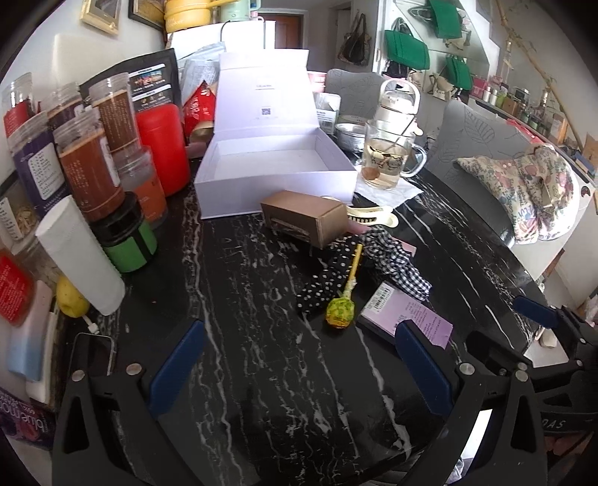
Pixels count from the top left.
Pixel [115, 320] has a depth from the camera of 187 mm.
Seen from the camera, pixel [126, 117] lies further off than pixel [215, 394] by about 34 mm.
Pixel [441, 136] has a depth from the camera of 555 mm.
